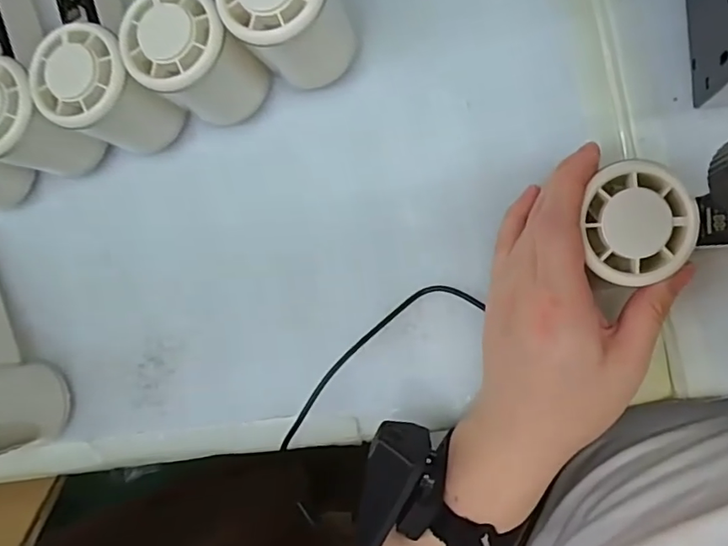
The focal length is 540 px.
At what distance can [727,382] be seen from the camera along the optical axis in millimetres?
269

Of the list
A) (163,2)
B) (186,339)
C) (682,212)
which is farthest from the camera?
(186,339)

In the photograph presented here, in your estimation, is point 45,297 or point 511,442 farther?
point 45,297

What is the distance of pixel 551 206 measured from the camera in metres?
0.234

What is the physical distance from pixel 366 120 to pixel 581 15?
135 millimetres

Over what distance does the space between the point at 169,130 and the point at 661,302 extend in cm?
29.8

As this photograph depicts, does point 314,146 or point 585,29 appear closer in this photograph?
point 585,29

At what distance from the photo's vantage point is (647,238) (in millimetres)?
226

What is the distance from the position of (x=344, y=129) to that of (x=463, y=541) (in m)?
0.240

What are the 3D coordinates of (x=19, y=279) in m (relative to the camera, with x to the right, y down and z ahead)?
(-0.229, 0.005, 0.424)

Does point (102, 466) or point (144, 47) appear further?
point (102, 466)

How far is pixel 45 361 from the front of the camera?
0.419m

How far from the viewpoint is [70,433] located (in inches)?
16.22

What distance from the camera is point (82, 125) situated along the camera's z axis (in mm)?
327

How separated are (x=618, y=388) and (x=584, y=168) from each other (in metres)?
0.104

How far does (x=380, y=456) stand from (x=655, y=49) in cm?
25.9

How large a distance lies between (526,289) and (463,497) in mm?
115

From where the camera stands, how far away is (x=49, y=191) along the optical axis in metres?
0.415

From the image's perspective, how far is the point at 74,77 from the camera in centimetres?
32.1

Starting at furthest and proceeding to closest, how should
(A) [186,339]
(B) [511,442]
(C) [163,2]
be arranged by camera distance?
1. (A) [186,339]
2. (C) [163,2]
3. (B) [511,442]

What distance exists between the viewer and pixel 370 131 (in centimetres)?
32.8

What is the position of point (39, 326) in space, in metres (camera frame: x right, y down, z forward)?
(-0.213, 0.037, 0.414)

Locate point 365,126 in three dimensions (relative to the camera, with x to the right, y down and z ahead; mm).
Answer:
(4, -87, 330)
